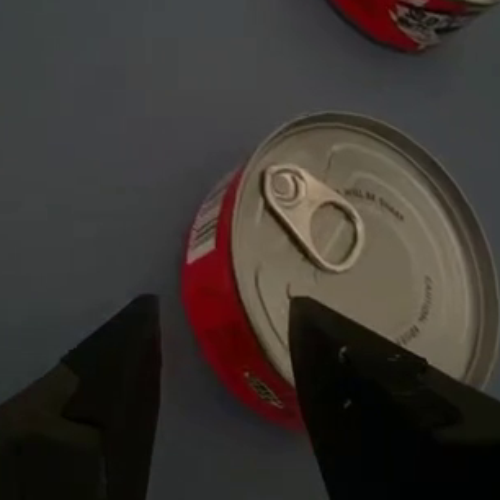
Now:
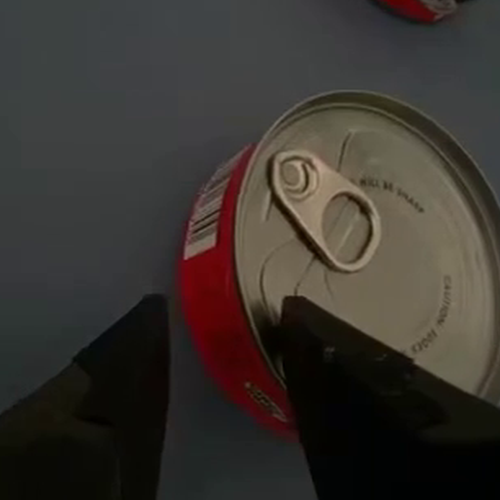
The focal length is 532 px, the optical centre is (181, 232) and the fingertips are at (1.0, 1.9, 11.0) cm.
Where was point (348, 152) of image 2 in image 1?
[334, 166]
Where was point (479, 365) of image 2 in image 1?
[461, 359]
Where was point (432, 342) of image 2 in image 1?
[415, 336]
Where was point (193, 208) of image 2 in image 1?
[195, 217]
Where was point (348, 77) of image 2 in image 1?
[332, 96]
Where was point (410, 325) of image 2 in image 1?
[394, 322]
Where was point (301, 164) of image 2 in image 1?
[291, 176]
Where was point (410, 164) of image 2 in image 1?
[392, 177]
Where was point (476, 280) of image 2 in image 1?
[455, 281]
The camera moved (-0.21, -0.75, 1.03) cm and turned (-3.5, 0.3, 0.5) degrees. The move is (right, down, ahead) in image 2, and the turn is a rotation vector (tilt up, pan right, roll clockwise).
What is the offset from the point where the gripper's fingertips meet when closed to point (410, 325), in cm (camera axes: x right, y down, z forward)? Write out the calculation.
In image 1: (394, 322)
Lens distortion: small
Without the rotation = (394, 322) rotated by (3.5, -0.3, -0.5) degrees = (390, 287)
Shift in y = 287 - 325 = -38 px
Pixels from centre = 287 - 232 = 55 px
Depth = (focal length * move down - pixels from centre * move ahead) / shift = (532 * (-0.75) - 55 * 1.03) / (-38) = (-399 - 56.65) / (-38) = -455.65 / (-38) = 12.0 cm
Right of the camera = (x - centre x) * depth / focal length = (410 - 181) * 12.0 / 532 = 5.2 cm
Down from the camera = (y - centre y) * depth / focal length = (325 - 232) * 12.0 / 532 = 2.1 cm
Offset = (right, down, depth) - fingertips = (5.2, 2.1, 12.0) - (1.0, 1.9, 11.0) = (4.2, 0.2, 1.0) cm
Is that point where the fingertips would close? maybe
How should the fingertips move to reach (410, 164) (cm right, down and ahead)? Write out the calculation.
In image 1: (392, 177)
Lens distortion: small
Without the rotation = (392, 177) rotated by (3.5, -0.3, -0.5) degrees = (390, 142)
Shift in y = 142 - 164 = -22 px
Pixels from centre = 142 - 232 = -90 px
Depth = (focal length * move down - pixels from centre * move ahead) / shift = (532 * (-0.75) - (-90) * 1.03) / (-22) = (-399 - (-92.7)) / (-22) = -306.3 / (-22) = 13.9 cm
Right of the camera = (x - centre x) * depth / focal length = (410 - 181) * 13.9 / 532 = 6.0 cm
Down from the camera = (y - centre y) * depth / focal length = (164 - 232) * 13.9 / 532 = -1.8 cm
Offset = (right, down, depth) - fingertips = (6.0, -1.8, 13.9) - (1.0, 1.9, 11.0) = (5.0, -3.7, 2.9) cm
Is that point where the fingertips would close? no
